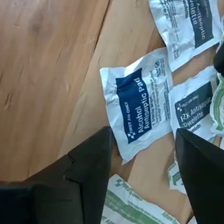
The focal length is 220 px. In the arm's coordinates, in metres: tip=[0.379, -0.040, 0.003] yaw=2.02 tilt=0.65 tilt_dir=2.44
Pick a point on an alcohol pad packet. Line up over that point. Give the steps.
Alcohol pad packet: pixel (137, 105)
Going straight down, the gripper lands at: (138, 139)
Error right in the image ≈ -0.002 m
Error up in the image ≈ 0.019 m
Image right, in the arm's axes = (cos(yaw), sin(yaw)) = (cos(2.02), sin(2.02)) = (-0.434, 0.901)
Image up, in the arm's axes = (-sin(yaw), cos(yaw)) = (-0.901, -0.434)
Move = error right × image right + error up × image up = -0.002 × (-0.434, 0.901) + 0.019 × (-0.901, -0.434) = (-0.016, -0.010) m
New position = tip + move = (0.379, -0.040) + (-0.016, -0.010) = (0.363, -0.050) m
Distance to move = √((-0.016)² + (-0.010)²) = 0.019 m
Lined up to begin with (within 0.02 m)? 0.019 < 0.02, so yes
